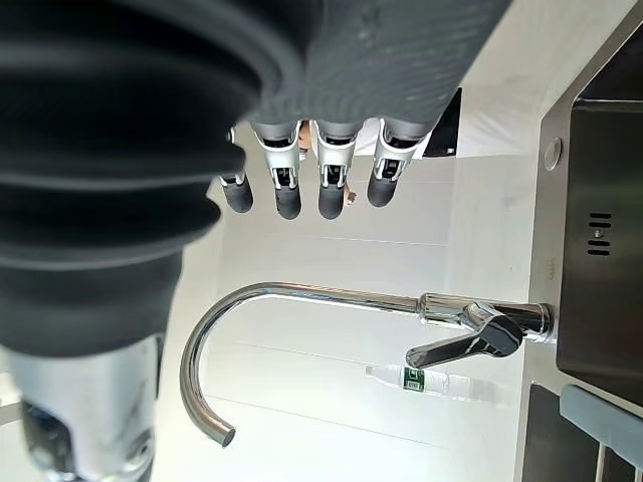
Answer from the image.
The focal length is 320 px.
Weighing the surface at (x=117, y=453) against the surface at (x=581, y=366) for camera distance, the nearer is the surface at (x=117, y=453).
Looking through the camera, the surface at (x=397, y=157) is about 15.0 cm away.
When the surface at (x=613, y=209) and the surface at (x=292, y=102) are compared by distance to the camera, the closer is the surface at (x=292, y=102).
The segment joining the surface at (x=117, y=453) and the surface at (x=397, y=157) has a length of 14.7 cm.
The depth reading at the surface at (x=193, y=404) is 32.7 cm.
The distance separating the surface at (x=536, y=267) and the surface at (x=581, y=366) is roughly 11.2 cm.
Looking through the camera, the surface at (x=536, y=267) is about 37.2 cm away.
